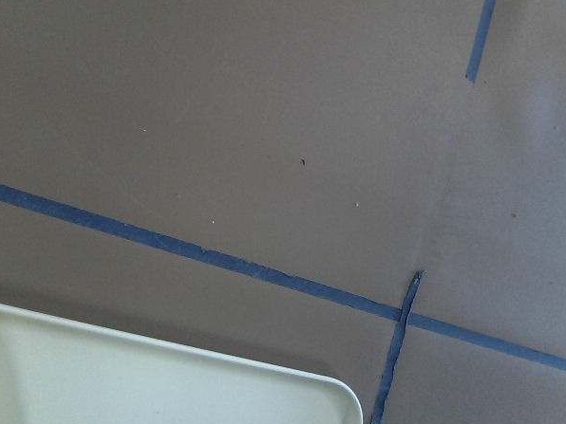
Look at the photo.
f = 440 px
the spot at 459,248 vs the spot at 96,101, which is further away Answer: the spot at 459,248
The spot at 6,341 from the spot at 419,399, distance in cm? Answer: 29.7 cm
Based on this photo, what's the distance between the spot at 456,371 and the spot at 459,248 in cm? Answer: 10.1 cm
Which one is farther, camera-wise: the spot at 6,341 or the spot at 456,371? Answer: the spot at 456,371
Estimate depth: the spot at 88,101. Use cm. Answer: 28.9 cm
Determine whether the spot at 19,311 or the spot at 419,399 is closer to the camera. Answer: the spot at 19,311
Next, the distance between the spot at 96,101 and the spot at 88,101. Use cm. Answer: 0.5 cm
